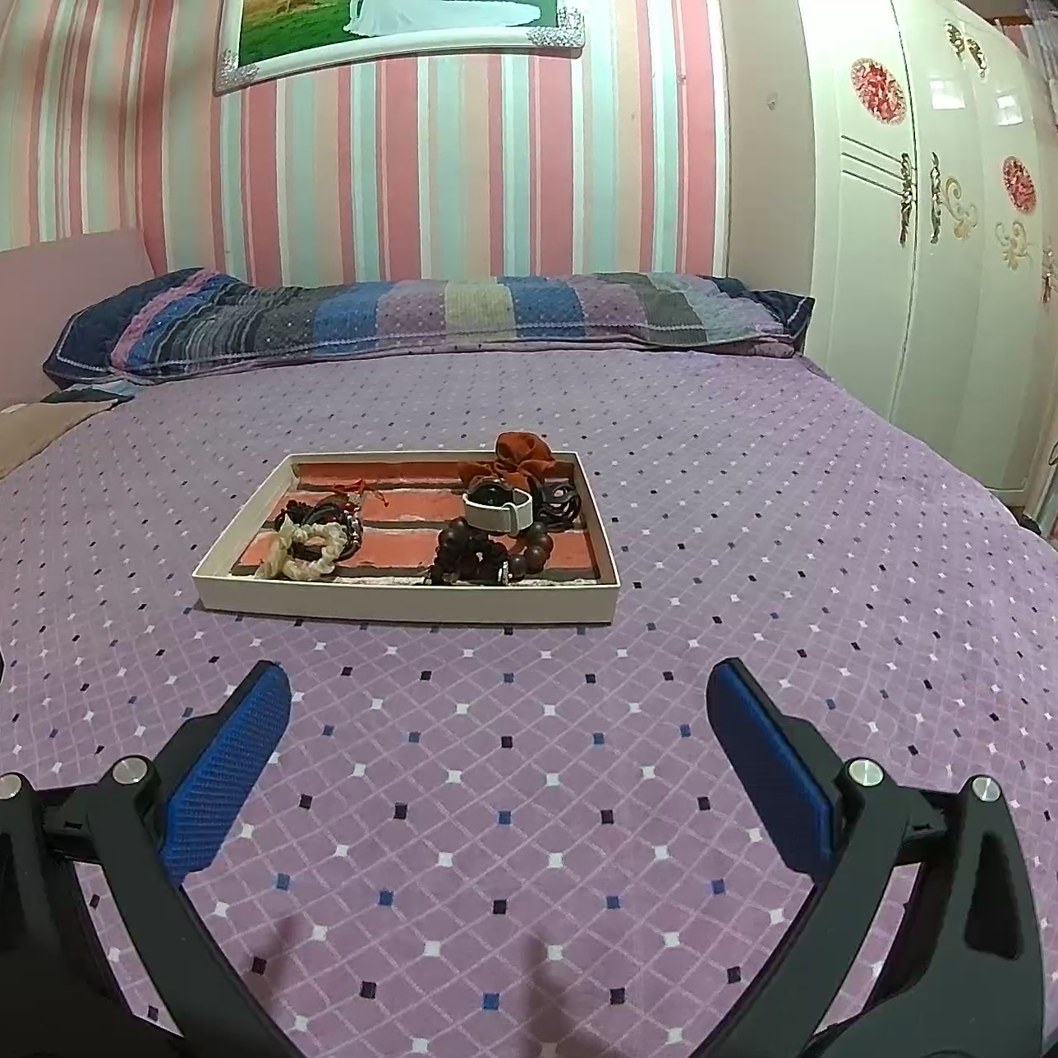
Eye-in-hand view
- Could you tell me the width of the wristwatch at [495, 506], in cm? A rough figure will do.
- 6 cm.
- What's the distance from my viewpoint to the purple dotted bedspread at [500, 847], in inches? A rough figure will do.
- 9 in.
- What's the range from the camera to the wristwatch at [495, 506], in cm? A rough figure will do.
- 43 cm.
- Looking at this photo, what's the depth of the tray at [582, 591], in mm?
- 352 mm.
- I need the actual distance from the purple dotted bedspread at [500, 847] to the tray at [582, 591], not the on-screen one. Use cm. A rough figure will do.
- 19 cm.
